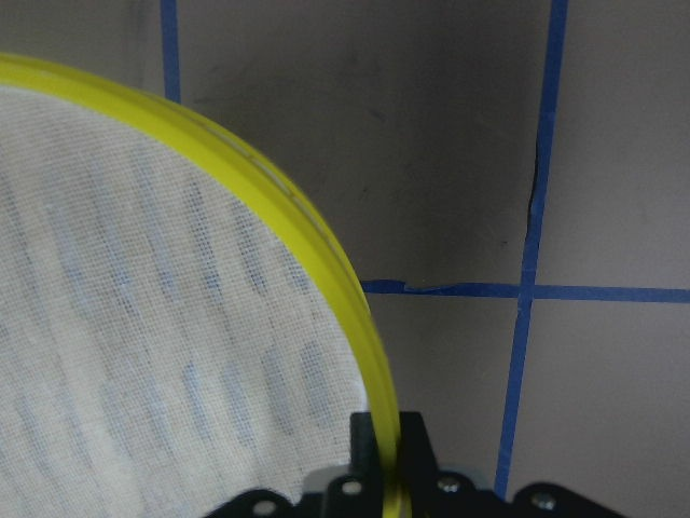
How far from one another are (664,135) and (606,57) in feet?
0.21

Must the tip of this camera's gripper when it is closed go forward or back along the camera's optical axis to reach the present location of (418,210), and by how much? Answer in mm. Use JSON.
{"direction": "forward", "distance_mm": 172}

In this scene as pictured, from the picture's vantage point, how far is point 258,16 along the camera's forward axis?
30.4cm

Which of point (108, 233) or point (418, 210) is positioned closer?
point (108, 233)

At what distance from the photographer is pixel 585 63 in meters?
0.31

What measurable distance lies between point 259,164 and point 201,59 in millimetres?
229

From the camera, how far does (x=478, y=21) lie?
30.2cm

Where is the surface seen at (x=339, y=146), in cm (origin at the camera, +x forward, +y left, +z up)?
(32.3, 0.8, 7.1)

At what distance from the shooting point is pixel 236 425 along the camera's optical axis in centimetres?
17.5

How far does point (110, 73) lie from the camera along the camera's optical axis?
314mm

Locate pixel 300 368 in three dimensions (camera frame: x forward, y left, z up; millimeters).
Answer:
(164, 17, -37)

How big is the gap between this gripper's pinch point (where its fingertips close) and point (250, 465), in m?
0.05

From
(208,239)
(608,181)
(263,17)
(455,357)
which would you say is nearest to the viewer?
(208,239)

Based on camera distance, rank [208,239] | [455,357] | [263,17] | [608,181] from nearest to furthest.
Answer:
[208,239], [263,17], [608,181], [455,357]

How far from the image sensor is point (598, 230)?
333mm

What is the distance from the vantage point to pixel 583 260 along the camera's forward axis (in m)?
0.34

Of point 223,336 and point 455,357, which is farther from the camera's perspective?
point 455,357

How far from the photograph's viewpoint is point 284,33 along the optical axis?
30.6 centimetres

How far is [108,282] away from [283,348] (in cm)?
6.2

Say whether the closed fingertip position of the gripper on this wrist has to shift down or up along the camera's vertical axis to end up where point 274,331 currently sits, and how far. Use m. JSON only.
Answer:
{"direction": "up", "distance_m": 0.035}

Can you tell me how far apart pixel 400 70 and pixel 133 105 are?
22.9 cm

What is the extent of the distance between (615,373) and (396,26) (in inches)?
11.16

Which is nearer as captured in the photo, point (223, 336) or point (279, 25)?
point (223, 336)

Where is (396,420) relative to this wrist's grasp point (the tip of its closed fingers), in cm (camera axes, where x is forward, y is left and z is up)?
(-1.9, -0.2, 1.4)

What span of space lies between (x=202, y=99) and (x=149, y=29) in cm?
5.1

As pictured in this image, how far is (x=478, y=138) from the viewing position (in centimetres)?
32.0

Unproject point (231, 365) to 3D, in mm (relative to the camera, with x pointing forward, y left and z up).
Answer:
(172, 42, -38)
